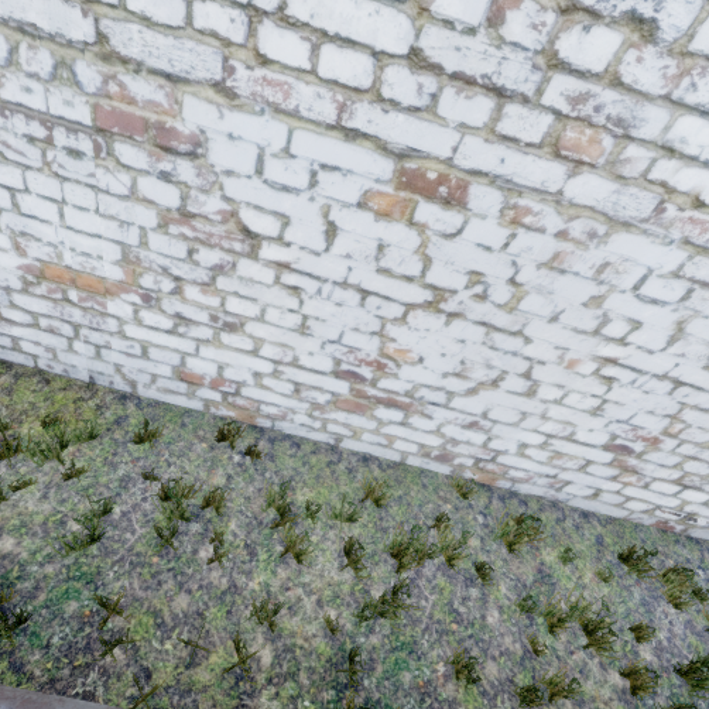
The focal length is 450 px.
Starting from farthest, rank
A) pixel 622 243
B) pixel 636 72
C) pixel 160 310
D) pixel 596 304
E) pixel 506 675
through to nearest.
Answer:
pixel 506 675, pixel 160 310, pixel 596 304, pixel 622 243, pixel 636 72

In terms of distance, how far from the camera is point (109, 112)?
302cm

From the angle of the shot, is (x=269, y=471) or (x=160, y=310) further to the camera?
(x=269, y=471)

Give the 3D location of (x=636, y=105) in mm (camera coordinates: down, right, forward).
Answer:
(-1564, 1753, 2824)

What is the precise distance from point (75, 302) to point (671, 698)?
23.6ft

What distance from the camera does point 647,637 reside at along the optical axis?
516 centimetres

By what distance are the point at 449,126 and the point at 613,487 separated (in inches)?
195

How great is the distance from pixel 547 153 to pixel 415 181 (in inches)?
34.9

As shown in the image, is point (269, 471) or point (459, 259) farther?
point (269, 471)

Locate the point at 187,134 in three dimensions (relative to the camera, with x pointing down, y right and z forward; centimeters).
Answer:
(-159, -121, 311)

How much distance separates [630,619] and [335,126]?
603cm

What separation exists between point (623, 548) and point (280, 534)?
436cm

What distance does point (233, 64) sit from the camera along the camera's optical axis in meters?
2.77

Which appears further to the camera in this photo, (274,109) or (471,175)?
(471,175)

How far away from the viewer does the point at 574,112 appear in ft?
9.41

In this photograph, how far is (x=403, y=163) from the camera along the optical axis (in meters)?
3.16

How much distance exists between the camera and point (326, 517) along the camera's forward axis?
5.04 m

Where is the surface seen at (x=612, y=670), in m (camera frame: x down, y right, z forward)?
(3.19, 2.61, 4.99)

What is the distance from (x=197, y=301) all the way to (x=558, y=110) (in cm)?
329

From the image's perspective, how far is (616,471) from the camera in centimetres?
560

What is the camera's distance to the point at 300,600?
445 cm

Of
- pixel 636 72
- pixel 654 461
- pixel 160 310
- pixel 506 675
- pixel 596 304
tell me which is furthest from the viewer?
pixel 654 461

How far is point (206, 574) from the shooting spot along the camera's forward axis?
14.2 feet
